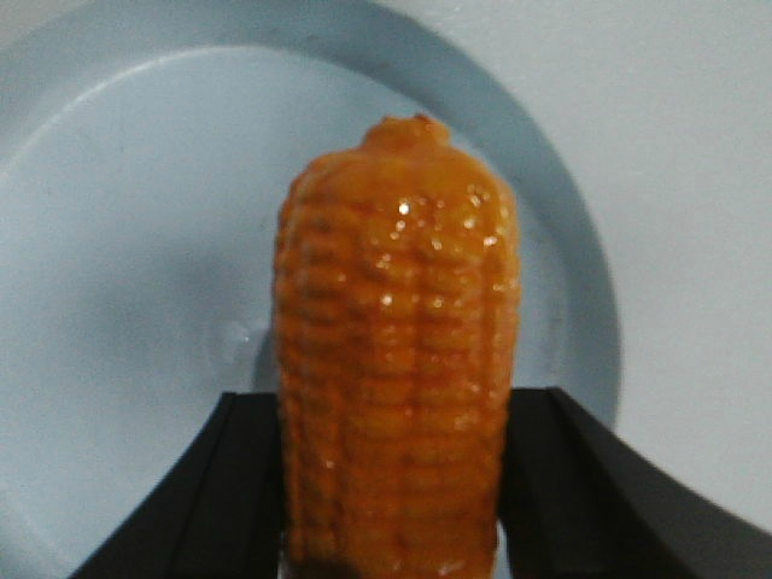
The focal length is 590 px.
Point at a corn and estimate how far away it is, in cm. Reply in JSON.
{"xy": [398, 265], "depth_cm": 8.5}
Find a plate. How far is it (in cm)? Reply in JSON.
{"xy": [162, 123], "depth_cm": 16.0}
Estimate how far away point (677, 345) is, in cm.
17.2
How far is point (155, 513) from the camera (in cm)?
8.0
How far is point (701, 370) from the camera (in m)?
0.173
